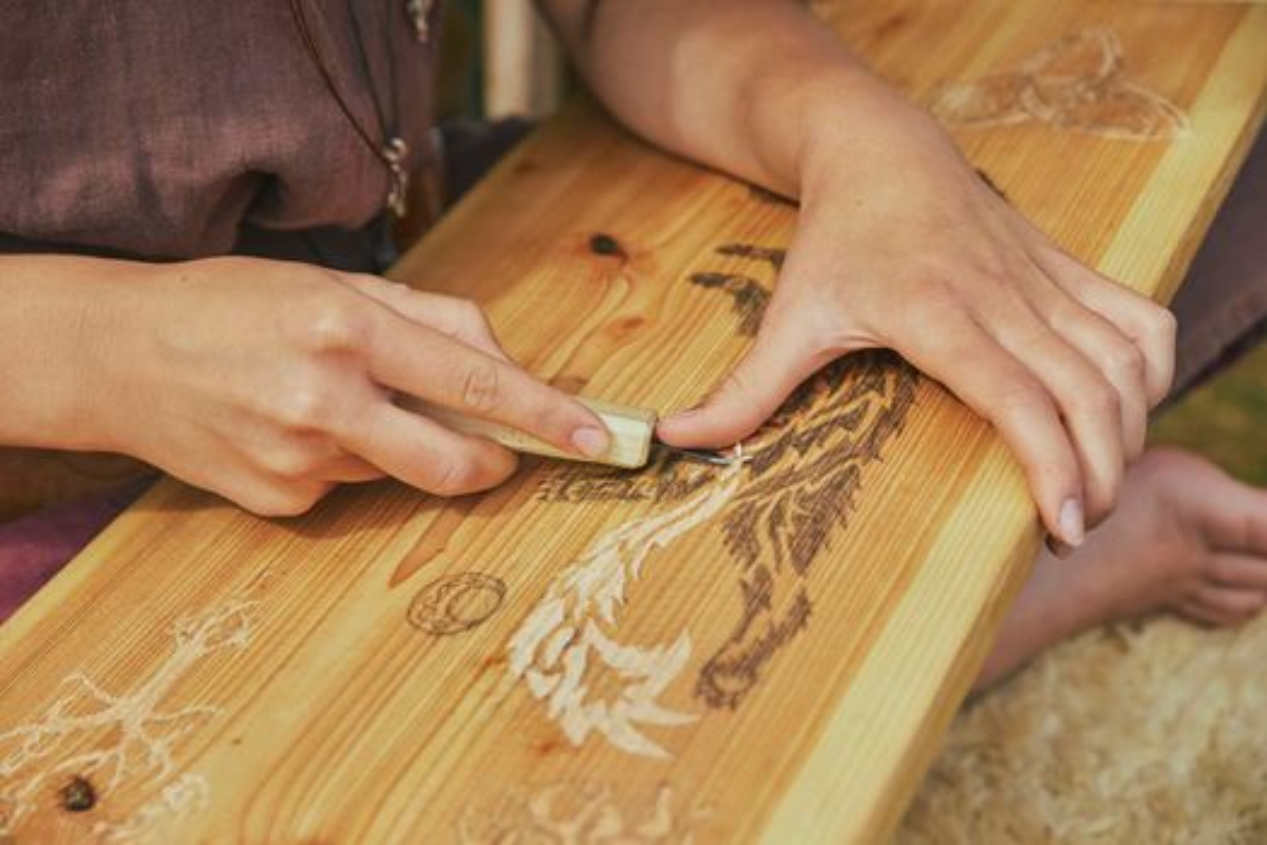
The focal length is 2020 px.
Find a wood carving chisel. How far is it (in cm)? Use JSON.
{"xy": [614, 418], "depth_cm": 64.4}
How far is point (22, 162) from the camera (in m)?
0.66
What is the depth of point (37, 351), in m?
0.64
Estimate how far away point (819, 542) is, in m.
0.62
